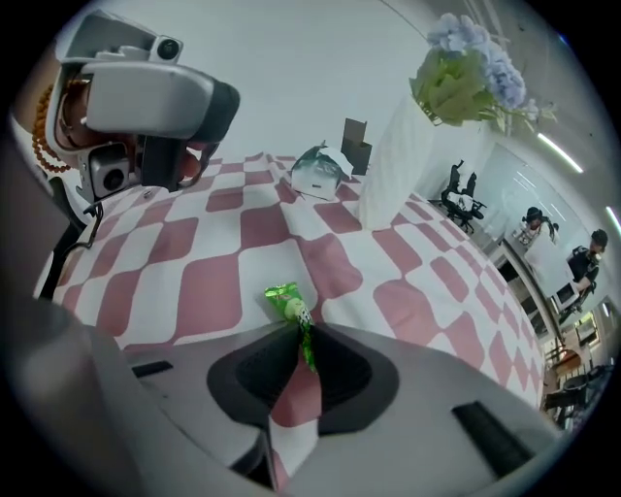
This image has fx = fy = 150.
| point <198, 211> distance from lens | 0.200 m |
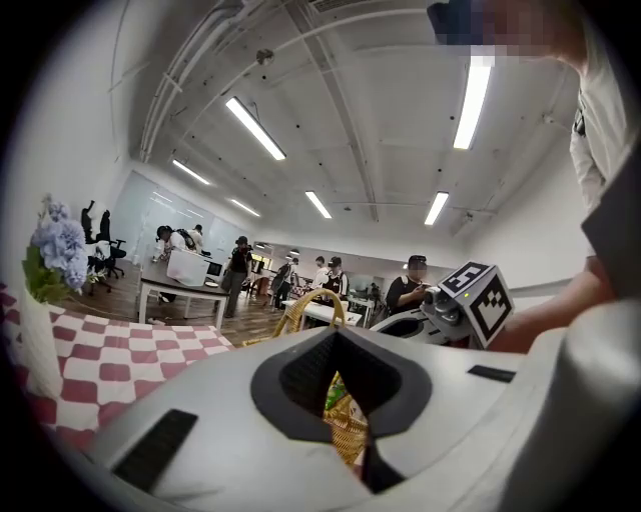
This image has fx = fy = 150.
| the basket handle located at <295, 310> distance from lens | 0.193 m |
